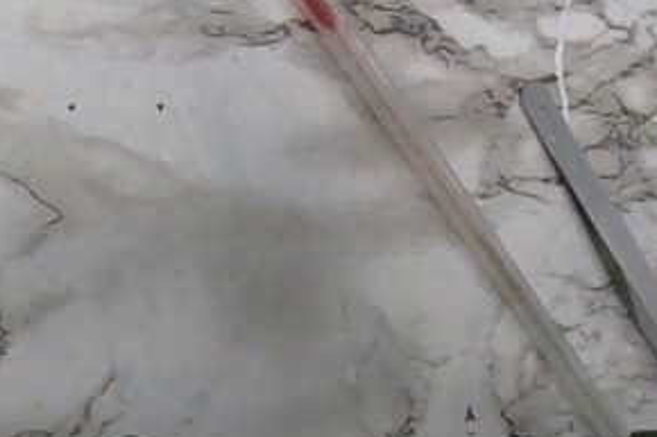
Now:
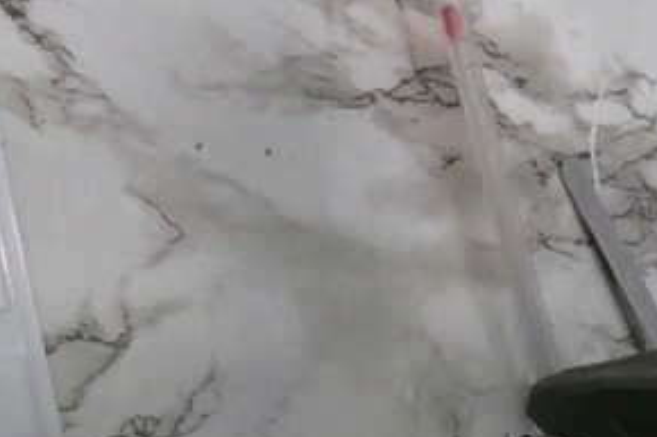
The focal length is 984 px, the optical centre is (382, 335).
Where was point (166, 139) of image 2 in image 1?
[29, 101]
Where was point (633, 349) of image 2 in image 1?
[614, 297]
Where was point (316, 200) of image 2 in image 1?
[224, 159]
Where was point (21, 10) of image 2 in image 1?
out of view
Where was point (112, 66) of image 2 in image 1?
out of view
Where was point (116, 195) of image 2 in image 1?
out of view
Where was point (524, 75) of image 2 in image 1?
out of view
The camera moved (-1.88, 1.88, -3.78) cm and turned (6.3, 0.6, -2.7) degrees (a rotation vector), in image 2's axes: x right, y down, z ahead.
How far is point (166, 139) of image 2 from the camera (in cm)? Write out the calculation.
Same point in image 1: (29, 101)
Lens distortion: small
With the camera's turn undone = (29, 101) rotated by (-6.3, -0.6, 2.7) degrees = (33, 196)
Shift in x = 33 - 166 = -133 px
Pixels from centre = 33 - 382 = -349 px
Depth = (focal length * move right - pixels from centre * move ahead) / shift = (984 * (-1.88) - (-349) * (-3.78)) / (-133) = (-1849.92 - 1319.22) / (-133) = -3169.14 / (-133) = 23.8 cm
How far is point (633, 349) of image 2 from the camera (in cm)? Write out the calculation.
Same point in image 1: (614, 297)
Lens distortion: small
With the camera's turn undone = (614, 297) rotated by (-6.3, -0.6, 2.7) degrees = (603, 416)
Shift in y = 416 - 349 = 67 px
Pixels from centre = 416 - 335 = 81 px
Depth = (focal length * move down - pixels from centre * move ahead) / shift = (984 * 1.88 - 81 * (-3.78)) / 67 = (1849.92 - (-306.18)) / 67 = 2156.1 / 67 = 32.2 cm
